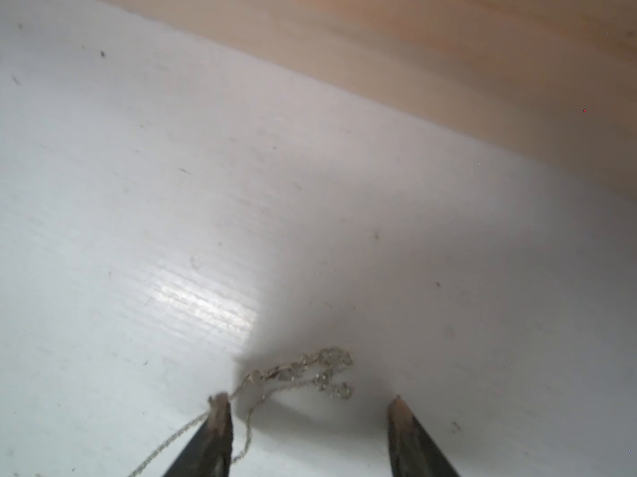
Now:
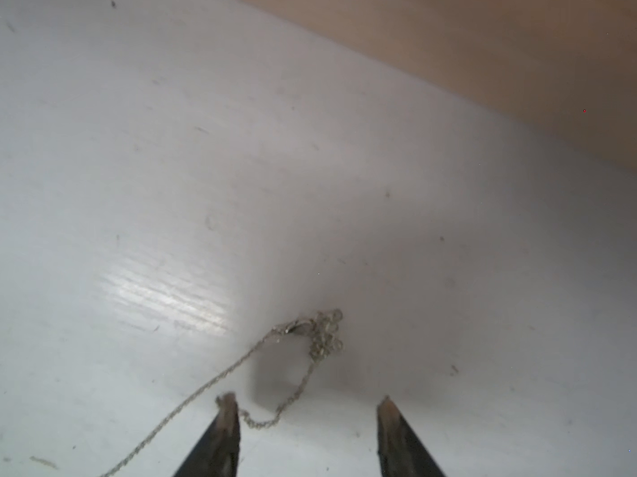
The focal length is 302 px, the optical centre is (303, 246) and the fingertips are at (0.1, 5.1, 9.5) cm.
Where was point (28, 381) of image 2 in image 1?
[33, 404]
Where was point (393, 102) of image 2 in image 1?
[382, 138]
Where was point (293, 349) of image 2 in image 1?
[286, 388]
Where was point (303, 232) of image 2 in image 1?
[287, 272]
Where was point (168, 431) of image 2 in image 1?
[159, 462]
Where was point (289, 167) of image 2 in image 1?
[272, 207]
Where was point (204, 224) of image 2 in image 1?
[189, 263]
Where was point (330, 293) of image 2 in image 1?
[318, 336]
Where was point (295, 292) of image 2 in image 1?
[281, 333]
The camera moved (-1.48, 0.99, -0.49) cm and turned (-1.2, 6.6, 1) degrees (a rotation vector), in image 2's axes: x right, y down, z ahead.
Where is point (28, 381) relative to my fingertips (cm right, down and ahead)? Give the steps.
Match in image 1: (33, 404)
Lens distortion: small
Corrected for the turn = (33, 404) rotated by (1.2, -6.6, -1) degrees = (-30, 420)
Shift in x = -30 - 28 = -58 px
Pixels from centre = -30 - 303 = -333 px
Depth = (focal length * move right - pixels from centre * move ahead) / shift = (302 * (-1.48) - (-333) * (-0.49)) / (-58) = (-446.96 - 163.17) / (-58) = -610.13 / (-58) = 10.5 cm
Right of the camera ~ -9.6 cm
Down from the camera ~ 4.4 cm
Offset = (right, down, depth) - fingertips = (-9.6, 4.4, 10.5) - (0.1, 5.1, 9.5) = (-9.7, -0.7, 1.0) cm
Between the fingers? no
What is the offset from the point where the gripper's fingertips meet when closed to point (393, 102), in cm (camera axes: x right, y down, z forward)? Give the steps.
Match in image 1: (382, 138)
Lens distortion: small
Corrected for the turn = (382, 138) rotated by (1.2, -6.6, -1) degrees = (344, 132)
Shift in x = 344 - 393 = -49 px
Pixels from centre = 344 - 303 = 41 px
Depth = (focal length * move right - pixels from centre * move ahead) / shift = (302 * (-1.48) - 41 * (-0.49)) / (-49) = (-446.96 - (-20.09)) / (-49) = -426.87 / (-49) = 8.7 cm
Right of the camera ~ 2.6 cm
Down from the camera ~ -3.9 cm
Offset = (right, down, depth) - fingertips = (2.6, -3.9, 8.7) - (0.1, 5.1, 9.5) = (2.5, -9.0, -0.8) cm
Between the fingers? no
